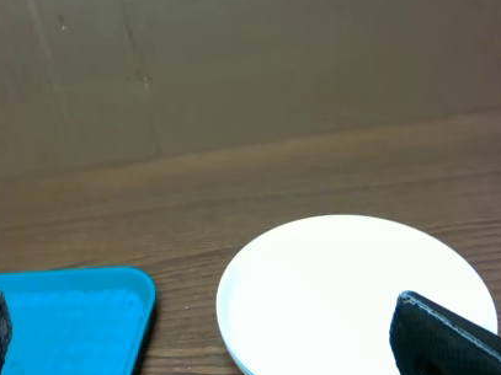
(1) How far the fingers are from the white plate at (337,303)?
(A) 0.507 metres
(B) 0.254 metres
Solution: (B) 0.254 metres
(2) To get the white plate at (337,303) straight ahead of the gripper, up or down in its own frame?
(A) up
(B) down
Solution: (B) down
